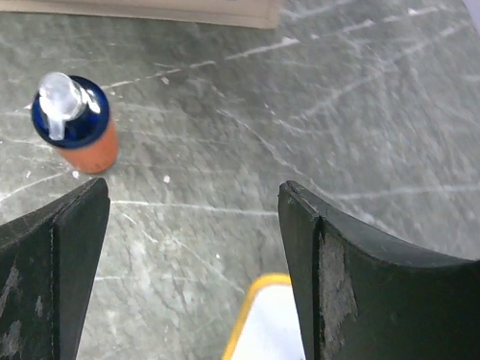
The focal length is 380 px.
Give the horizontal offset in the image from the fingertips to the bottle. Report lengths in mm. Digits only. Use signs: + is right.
-85
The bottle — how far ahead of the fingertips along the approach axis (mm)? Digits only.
85
